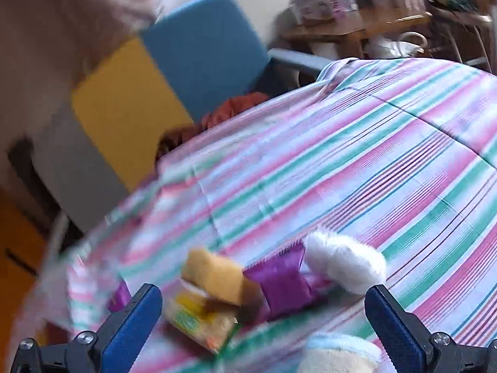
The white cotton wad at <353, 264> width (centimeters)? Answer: 3.7
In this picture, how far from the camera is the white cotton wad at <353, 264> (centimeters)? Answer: 17.4
